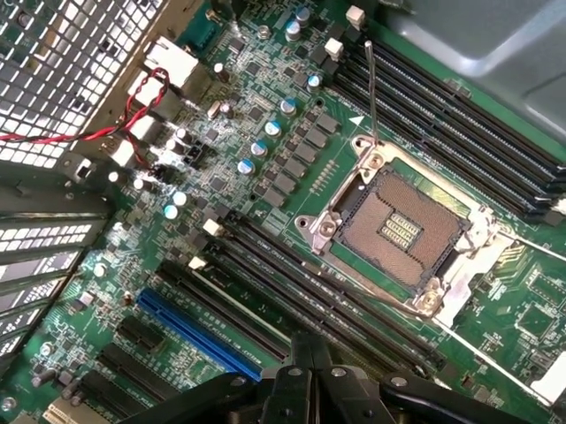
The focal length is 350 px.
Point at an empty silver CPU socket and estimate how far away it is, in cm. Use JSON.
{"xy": [403, 229], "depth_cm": 19.9}
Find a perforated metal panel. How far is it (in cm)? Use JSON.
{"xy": [63, 71], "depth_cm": 14.0}
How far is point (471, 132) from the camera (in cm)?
19.0
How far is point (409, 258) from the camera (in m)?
0.196
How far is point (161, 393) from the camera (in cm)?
20.2
